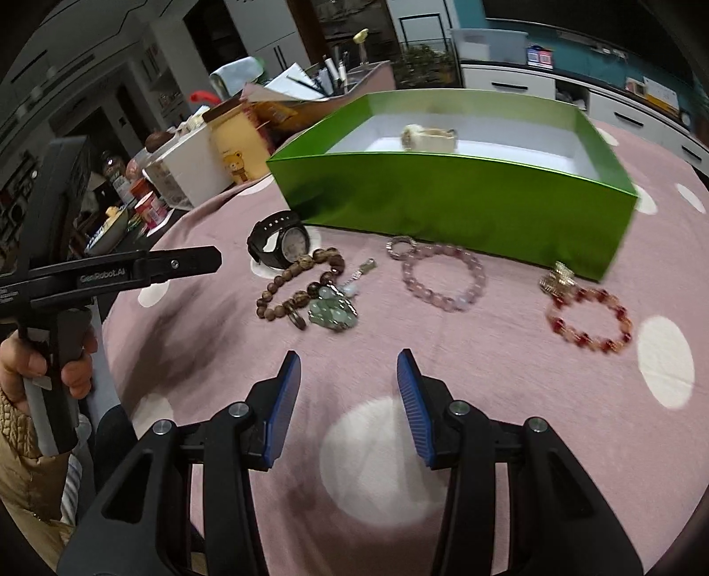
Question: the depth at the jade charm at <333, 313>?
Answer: 17.1 cm

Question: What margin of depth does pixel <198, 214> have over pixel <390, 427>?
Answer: 21.3 cm

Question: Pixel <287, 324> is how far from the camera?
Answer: 18.8 cm

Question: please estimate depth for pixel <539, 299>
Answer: 14.3 cm

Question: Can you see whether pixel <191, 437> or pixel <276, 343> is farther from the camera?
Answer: pixel <276, 343>

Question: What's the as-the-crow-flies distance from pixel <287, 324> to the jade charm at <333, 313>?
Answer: 3.9 cm

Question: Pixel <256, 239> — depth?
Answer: 24.4 cm

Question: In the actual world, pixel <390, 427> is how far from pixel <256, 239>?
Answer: 19.9 cm

